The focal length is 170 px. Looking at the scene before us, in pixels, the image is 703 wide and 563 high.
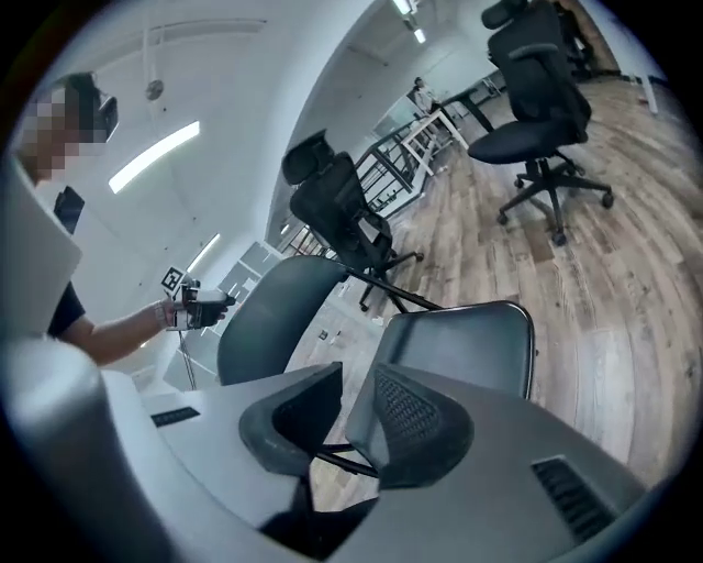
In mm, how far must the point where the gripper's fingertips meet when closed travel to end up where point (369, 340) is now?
1161

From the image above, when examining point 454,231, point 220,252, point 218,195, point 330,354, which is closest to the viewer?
point 454,231

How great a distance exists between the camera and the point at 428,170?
2289mm

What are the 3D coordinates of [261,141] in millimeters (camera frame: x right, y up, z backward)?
(-1704, 2563, -2228)

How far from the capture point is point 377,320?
127.2 centimetres

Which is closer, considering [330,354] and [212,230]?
[330,354]

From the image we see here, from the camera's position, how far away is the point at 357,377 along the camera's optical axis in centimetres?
103.9

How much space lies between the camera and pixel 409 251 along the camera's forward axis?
151.9 centimetres

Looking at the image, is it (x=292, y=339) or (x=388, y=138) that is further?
(x=388, y=138)

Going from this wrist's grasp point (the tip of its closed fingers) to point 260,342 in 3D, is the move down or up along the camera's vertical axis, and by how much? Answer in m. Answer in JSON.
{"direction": "down", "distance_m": 0.095}

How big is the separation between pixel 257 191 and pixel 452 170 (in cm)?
406.4

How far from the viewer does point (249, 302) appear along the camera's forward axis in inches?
14.97

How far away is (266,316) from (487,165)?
219.0cm

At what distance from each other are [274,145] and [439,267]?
3.313m

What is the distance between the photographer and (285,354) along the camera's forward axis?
365mm

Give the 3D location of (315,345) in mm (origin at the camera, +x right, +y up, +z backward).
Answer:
(-470, -760, -1858)

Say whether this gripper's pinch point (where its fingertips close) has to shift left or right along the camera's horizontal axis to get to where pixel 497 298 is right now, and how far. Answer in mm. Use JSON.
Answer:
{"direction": "right", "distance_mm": 650}

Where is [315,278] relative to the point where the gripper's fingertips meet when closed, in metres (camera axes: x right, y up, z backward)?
(-0.098, 0.061, -0.323)

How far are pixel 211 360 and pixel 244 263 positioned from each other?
9.897 ft

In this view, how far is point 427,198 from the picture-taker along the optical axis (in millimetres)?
1917

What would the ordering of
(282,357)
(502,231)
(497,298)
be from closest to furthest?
1. (282,357)
2. (497,298)
3. (502,231)

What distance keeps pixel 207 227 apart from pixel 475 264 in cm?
585.2

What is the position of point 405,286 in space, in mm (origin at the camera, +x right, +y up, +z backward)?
(389, -36, -1241)

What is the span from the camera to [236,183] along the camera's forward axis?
327.2 cm

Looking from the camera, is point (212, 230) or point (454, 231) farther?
point (212, 230)

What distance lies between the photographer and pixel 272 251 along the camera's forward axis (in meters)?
5.032

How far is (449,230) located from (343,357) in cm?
136.1
